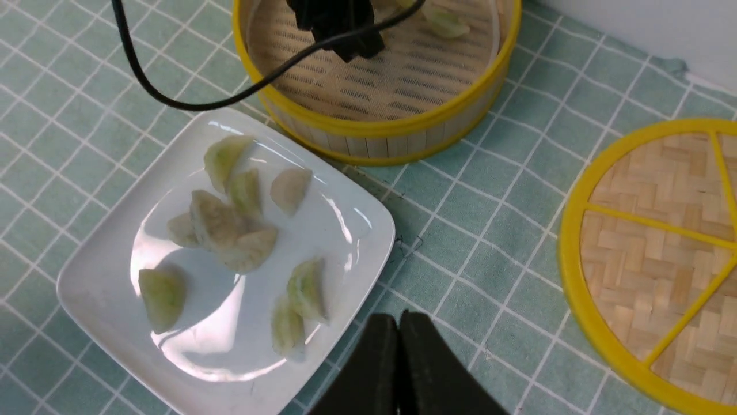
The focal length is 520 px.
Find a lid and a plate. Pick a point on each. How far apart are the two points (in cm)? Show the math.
Lid: at (661, 242), depth ≈ 42.6 cm
Plate: at (357, 230), depth ≈ 46.8 cm
Gap across the image ≈ 24.9 cm
Depth gap = 46.8 - 42.6 = 4.2 cm
Distance = √(gap across the image² + depth gap²) = √(24.9² + 4.2²) = 25.3 cm
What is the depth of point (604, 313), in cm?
42.0
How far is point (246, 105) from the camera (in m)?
0.531
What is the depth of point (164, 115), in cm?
53.9
